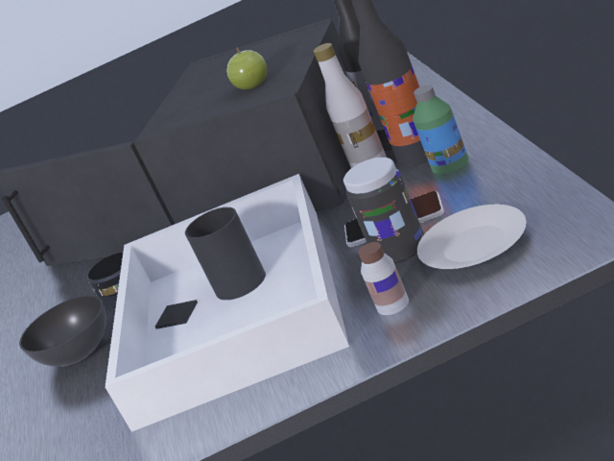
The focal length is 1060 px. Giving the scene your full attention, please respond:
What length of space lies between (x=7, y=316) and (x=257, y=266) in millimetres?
519

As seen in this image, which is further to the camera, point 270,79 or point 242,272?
point 270,79

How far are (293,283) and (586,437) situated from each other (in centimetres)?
80.7

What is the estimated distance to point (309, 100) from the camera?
1638 mm

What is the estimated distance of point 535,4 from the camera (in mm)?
4116

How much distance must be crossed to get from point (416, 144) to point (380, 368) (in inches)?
20.43

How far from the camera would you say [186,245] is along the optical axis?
1.676m

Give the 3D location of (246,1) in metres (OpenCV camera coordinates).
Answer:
(-0.341, -1.282, 5.925)

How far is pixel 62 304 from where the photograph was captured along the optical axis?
1.630m

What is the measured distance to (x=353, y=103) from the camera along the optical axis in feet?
5.396

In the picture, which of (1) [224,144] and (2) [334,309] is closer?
(2) [334,309]

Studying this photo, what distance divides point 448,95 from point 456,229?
49.5cm

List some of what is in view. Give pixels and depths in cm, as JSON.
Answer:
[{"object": "bottle", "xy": [382, 279], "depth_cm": 132.9}]

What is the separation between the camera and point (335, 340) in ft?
4.339

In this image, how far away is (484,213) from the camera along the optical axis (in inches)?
57.35

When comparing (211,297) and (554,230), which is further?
(211,297)

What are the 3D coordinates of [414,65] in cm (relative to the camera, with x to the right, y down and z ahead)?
(21.3, -32.4, 208.2)

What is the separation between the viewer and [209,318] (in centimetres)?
152.2
